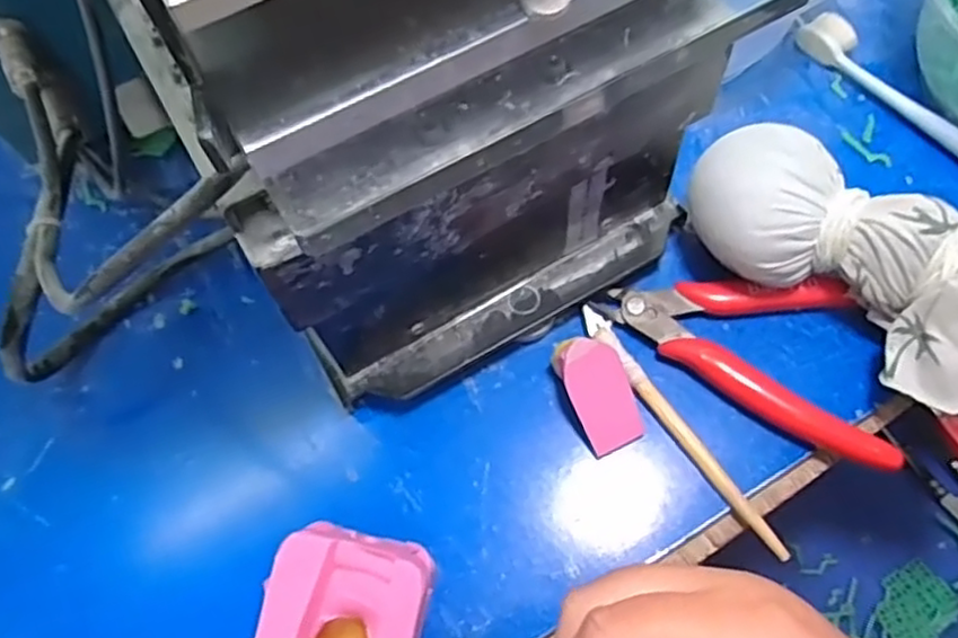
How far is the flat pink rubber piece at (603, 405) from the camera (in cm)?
27.3
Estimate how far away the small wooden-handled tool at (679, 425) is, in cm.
27.3
